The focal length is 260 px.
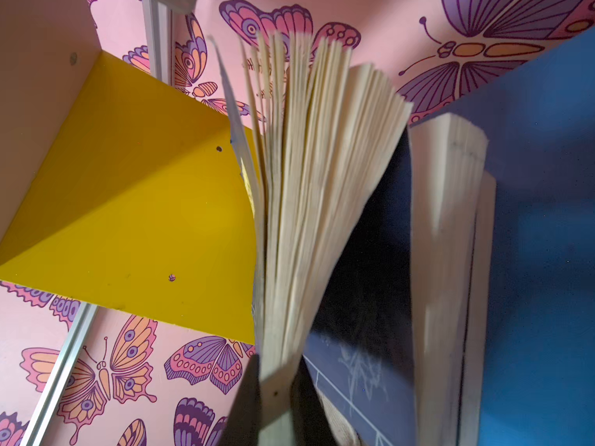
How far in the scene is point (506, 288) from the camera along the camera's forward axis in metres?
0.13

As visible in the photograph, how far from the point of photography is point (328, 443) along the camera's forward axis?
60mm

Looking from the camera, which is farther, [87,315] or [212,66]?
[87,315]

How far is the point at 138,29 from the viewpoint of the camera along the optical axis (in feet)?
1.23

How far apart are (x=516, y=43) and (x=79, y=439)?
878mm

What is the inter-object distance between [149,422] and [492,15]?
81.1 centimetres

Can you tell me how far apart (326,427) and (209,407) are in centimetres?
67.6

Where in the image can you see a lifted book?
(311, 172)

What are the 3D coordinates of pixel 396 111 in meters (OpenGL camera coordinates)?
(0.029, 0.032, -0.082)

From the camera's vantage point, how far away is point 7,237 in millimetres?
182

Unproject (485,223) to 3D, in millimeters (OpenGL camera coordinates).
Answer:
(90, 0, -137)

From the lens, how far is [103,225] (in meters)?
0.21

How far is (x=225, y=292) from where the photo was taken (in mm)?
254

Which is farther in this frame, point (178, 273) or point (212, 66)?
point (212, 66)

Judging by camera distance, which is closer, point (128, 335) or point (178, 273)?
point (178, 273)

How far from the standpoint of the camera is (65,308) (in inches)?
19.37

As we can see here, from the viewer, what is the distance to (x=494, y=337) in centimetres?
12.6

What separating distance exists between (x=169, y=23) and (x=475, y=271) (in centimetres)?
41.0
